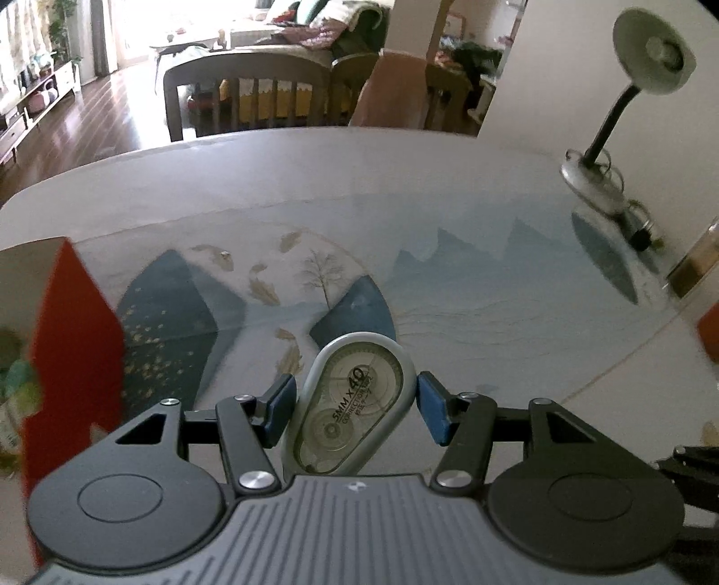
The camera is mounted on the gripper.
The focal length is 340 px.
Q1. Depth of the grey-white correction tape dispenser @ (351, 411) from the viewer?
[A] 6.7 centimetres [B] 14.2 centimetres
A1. B

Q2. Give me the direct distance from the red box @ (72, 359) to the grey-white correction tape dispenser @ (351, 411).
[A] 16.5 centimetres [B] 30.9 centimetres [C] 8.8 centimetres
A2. A

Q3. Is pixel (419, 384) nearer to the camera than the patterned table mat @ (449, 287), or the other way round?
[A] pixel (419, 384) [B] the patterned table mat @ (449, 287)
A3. A

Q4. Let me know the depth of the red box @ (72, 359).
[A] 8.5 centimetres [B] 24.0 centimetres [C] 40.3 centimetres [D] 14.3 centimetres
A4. D

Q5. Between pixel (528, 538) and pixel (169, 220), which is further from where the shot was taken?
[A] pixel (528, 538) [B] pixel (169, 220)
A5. B

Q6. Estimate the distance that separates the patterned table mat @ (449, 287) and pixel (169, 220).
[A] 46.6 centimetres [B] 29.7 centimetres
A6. B

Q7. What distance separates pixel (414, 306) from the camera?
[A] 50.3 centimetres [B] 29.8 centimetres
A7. B

